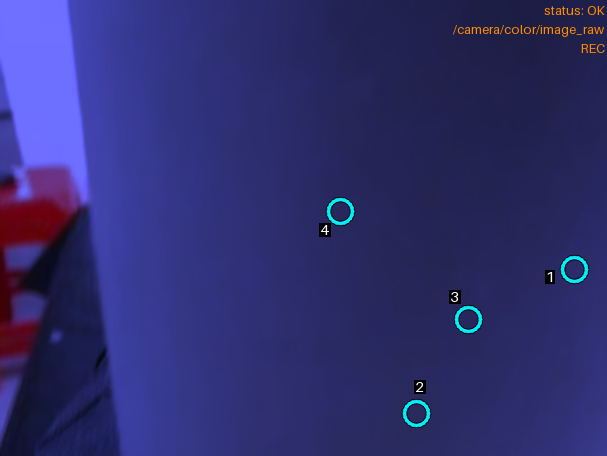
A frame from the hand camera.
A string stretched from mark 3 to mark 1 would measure 0.8 cm.
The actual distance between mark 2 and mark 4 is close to 1.7 cm.
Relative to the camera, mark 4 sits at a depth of 4.1 cm.
